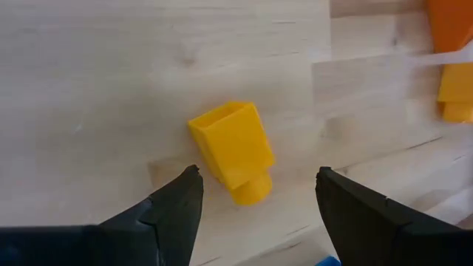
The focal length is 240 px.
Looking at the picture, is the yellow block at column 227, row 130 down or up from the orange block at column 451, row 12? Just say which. down
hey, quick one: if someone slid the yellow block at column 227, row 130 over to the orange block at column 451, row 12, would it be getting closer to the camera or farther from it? farther
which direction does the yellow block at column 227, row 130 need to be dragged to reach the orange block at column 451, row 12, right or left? right
